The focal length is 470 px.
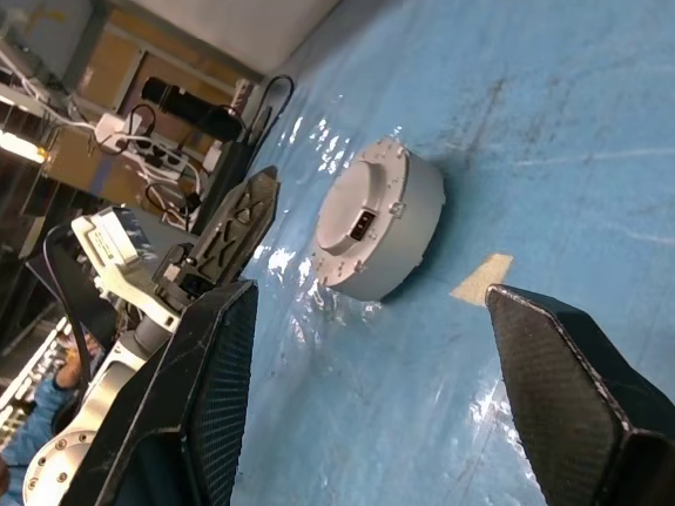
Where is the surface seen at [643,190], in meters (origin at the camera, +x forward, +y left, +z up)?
(0.157, -0.103, 0.021)

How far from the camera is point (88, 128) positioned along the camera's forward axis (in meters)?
0.956

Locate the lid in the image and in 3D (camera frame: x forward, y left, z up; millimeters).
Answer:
[358,215], at (237, -11, 19)

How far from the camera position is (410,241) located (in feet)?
0.762

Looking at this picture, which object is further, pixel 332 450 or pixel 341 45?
pixel 341 45

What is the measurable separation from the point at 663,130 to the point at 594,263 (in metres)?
0.051

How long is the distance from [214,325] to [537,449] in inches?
2.40

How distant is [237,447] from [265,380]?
0.308 metres

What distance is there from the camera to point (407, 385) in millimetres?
222

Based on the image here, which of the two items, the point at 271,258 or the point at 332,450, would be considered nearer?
the point at 332,450

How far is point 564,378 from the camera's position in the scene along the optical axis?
0.245 ft

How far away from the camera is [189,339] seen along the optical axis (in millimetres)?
74

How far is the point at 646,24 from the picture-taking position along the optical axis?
185 mm

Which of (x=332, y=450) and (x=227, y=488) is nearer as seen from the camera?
(x=227, y=488)

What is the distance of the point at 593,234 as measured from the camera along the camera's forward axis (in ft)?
0.548

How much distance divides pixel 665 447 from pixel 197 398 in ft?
0.200

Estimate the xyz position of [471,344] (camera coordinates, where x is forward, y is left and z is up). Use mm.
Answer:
(197, -56, -39)

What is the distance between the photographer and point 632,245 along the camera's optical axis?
0.153 meters
